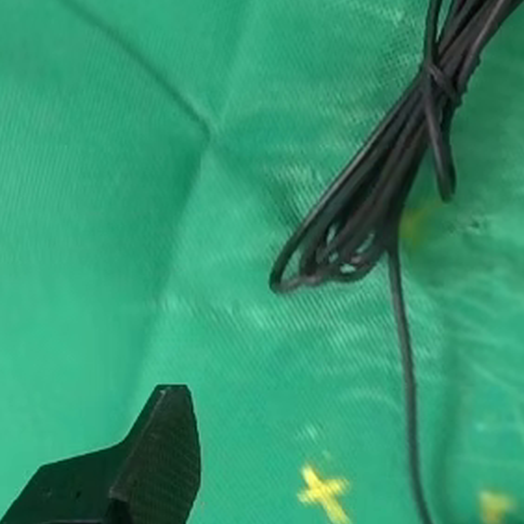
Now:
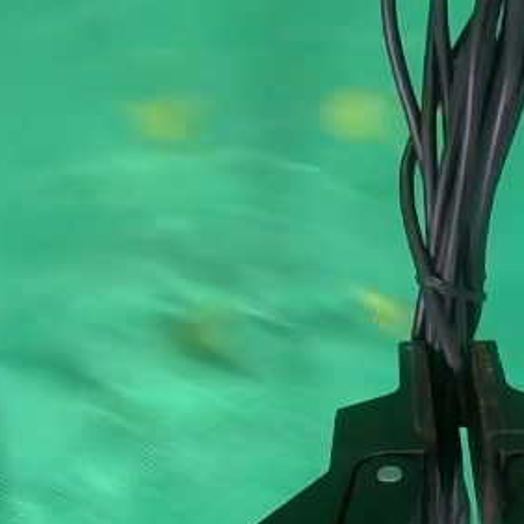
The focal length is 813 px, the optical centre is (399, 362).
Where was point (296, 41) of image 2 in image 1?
out of view
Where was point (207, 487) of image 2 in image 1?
[344, 366]
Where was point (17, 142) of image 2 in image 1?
out of view
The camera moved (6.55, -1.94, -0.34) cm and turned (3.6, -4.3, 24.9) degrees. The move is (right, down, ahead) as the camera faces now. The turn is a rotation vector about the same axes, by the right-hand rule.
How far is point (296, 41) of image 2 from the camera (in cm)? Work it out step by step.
In image 1: out of view, so can't triangulate
Depth ≈ 23.7 cm
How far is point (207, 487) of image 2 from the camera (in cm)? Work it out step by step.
In image 1: (344, 366)
Lens distortion: small
Corrected for the turn = (344, 366) rotated by (-3.6, 4.3, -24.9) degrees = (421, 425)
Disparity in x = 421 − 207 = 214 px
Pixels from centre = 421 − 399 = 22 px
Depth = (focal length × move right − pixels from centre × move ahead) / disparity = (813 × 6.55 − 22 × (-0.34)) / 214 = (5325.15 − (-7.48)) / 214 = 5332.63 / 214 = 24.9 cm
